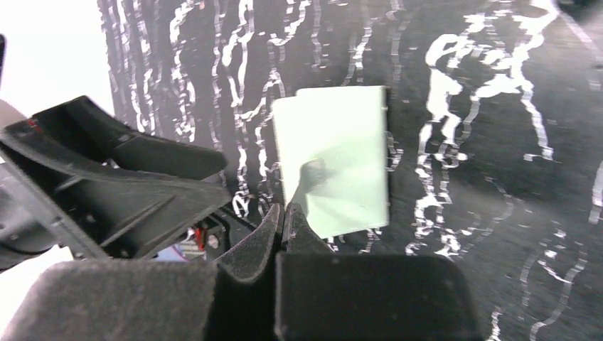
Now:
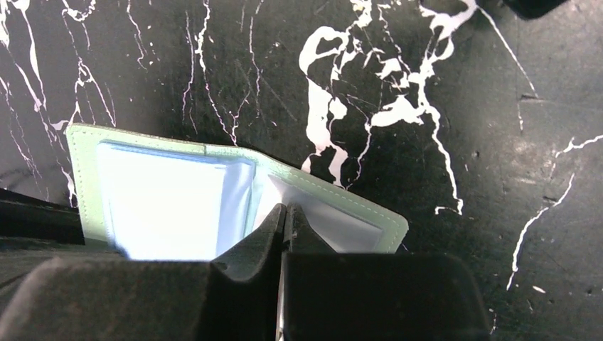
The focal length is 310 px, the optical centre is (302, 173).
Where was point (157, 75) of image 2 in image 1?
[326, 75]
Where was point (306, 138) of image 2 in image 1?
[427, 110]
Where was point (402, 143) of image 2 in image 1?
[502, 108]
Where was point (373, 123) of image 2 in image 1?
[479, 95]
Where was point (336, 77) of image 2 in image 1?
[456, 66]
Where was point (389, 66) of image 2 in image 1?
[494, 55]
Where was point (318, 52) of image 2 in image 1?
[443, 50]
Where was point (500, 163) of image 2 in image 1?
[580, 117]
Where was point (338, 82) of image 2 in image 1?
[457, 69]
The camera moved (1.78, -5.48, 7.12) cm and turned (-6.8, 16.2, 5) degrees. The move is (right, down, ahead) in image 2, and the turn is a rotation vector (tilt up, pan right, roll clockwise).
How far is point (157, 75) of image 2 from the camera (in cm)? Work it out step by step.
Match in image 1: (326, 75)
Lens distortion: small
Without the rotation = (326, 75) rotated by (6.8, -16.2, -5) degrees = (225, 32)
Shift in x = 225 - 157 = 68 px
Pixels from centre = 225 - 302 = -77 px
Depth = (focal length × move right - pixels from centre × move ahead) / shift = (310 × 1.78 - (-77) × 7.12) / 68 = (551.8 - (-548.24)) / 68 = 1100.04 / 68 = 16.2 cm
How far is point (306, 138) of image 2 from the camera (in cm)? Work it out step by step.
Match in image 1: (427, 110)
Lens distortion: small
Without the rotation = (427, 110) rotated by (6.8, -16.2, -5) degrees = (328, 69)
Shift in y = 69 - 138 = -69 px
Pixels from centre = 69 - 173 = -104 px
Depth = (focal length × move down - pixels from centre × move ahead) / shift = (310 × (-5.48) - (-104) × 7.12) / (-69) = (-1698.8 - (-740.48)) / (-69) = -958.32 / (-69) = 13.9 cm
